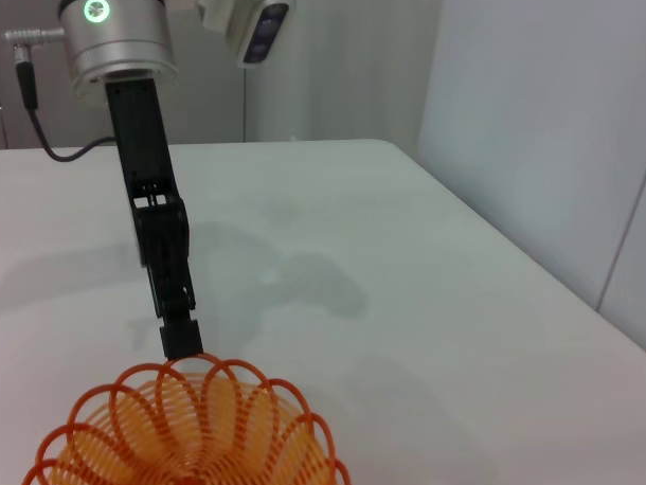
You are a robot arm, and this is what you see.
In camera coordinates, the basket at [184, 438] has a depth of 0.35 metres.
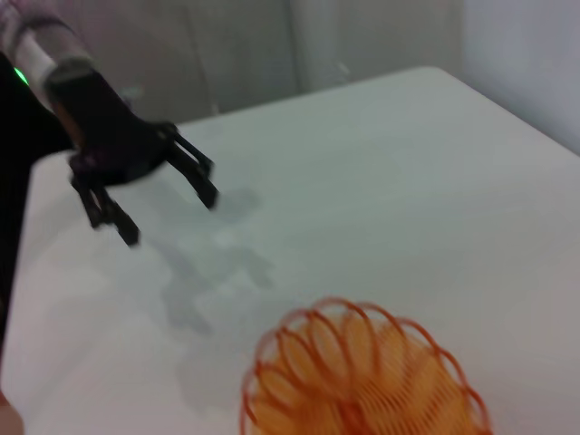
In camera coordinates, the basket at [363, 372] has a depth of 0.38 metres.
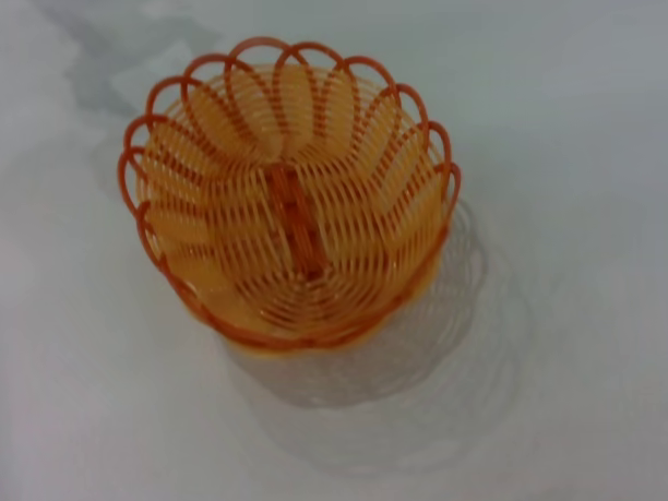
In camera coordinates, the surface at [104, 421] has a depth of 0.27 metres.
